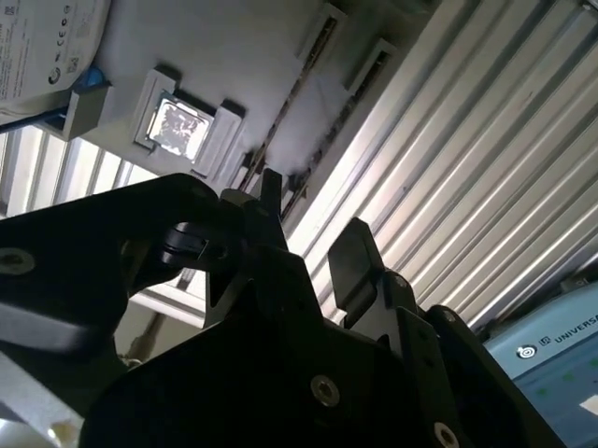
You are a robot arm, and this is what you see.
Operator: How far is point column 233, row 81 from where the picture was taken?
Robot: Roughly 243mm.
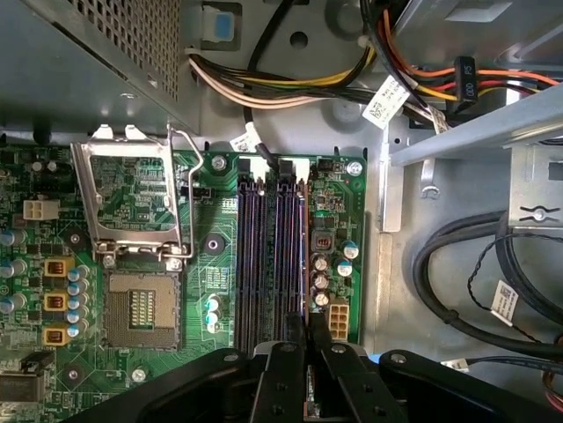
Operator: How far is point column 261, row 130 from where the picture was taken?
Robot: Roughly 194mm.
